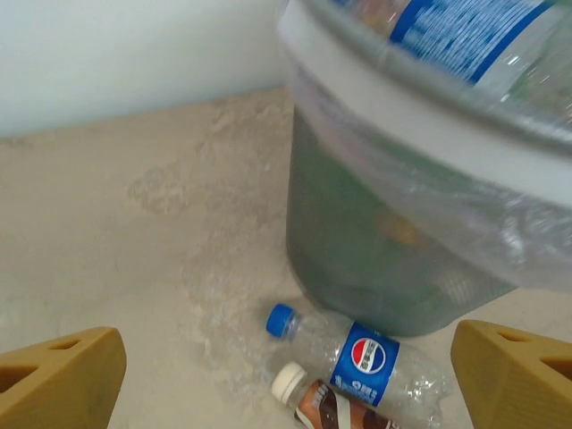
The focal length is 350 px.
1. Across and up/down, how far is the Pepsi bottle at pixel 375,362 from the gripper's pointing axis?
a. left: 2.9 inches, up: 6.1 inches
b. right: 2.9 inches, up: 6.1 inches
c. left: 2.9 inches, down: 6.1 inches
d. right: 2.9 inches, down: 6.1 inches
d
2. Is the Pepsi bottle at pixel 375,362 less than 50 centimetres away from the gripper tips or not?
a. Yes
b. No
a
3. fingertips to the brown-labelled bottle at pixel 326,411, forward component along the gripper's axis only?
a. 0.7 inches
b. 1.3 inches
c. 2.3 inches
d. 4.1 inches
d
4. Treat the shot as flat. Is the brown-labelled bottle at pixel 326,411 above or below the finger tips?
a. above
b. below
b
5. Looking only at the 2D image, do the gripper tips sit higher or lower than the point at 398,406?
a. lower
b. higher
b
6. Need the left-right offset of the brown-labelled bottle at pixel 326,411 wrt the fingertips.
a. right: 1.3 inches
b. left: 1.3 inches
a
